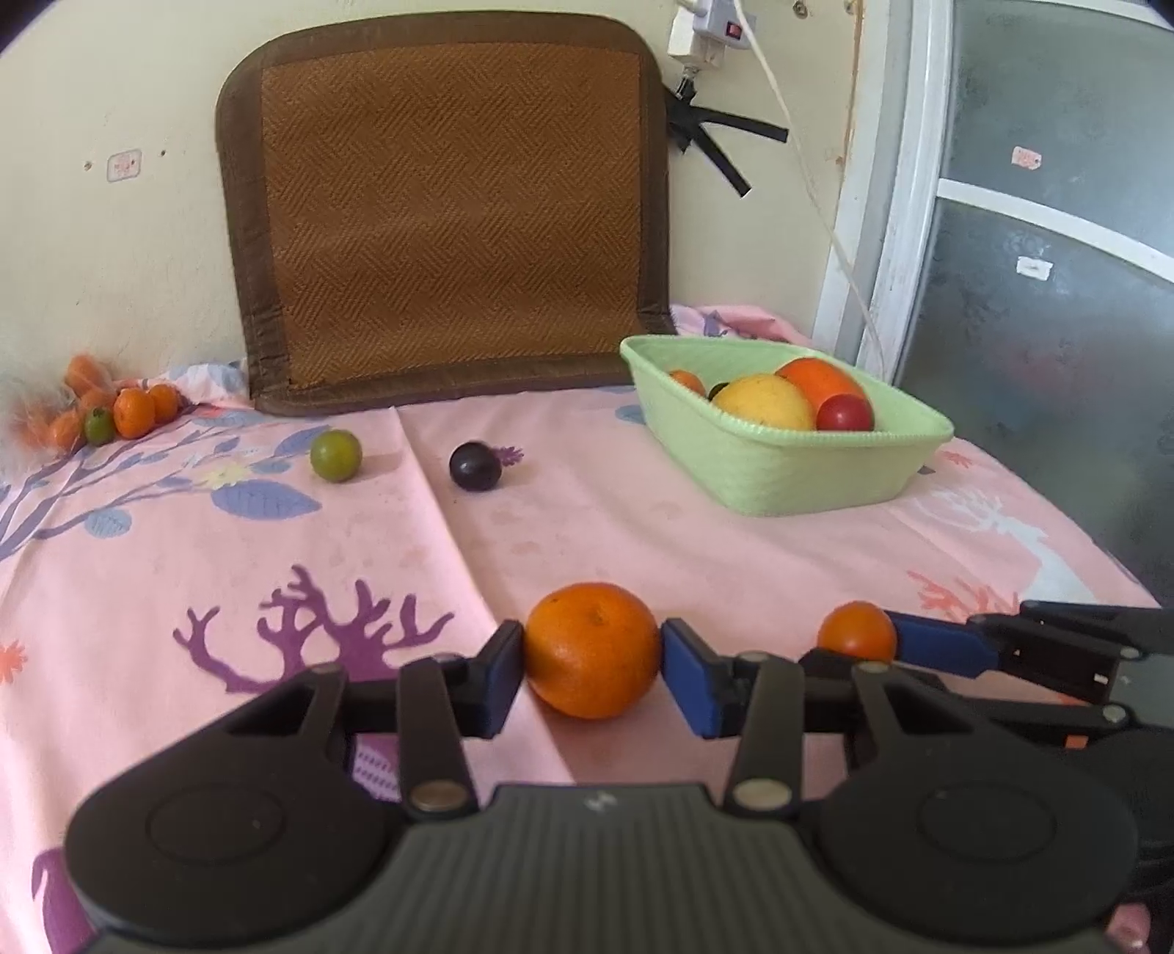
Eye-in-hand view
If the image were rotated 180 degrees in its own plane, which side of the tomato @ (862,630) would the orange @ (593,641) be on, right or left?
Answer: right
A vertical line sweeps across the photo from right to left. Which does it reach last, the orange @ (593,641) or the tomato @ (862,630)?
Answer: the orange
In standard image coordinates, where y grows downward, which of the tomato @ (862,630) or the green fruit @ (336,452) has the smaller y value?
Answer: the green fruit
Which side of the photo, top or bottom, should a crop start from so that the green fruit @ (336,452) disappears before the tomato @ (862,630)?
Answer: top
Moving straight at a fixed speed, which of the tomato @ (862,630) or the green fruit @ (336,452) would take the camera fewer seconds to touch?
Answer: the tomato
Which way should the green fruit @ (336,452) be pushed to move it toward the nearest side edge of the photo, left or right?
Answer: left
